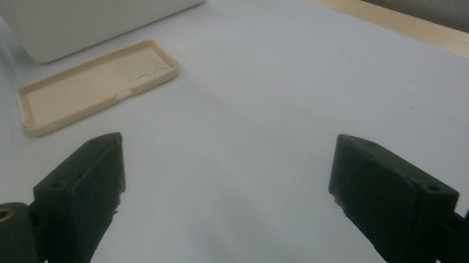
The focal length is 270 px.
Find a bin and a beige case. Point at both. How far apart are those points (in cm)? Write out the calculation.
Bin: pixel (92, 9), depth ≈ 32.3 cm
Beige case: pixel (92, 88), depth ≈ 29.3 cm
Offset in the image plane ≈ 10.0 cm
Depth offset = 32.3 - 29.3 = 3.0 cm
Total distance = sqrt(offset in the image plane^2 + depth offset^2) = sqrt(10.0^2 + 3.0^2) = 10.4 cm
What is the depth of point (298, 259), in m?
0.169
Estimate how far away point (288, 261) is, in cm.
16.9
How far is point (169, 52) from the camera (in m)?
0.332
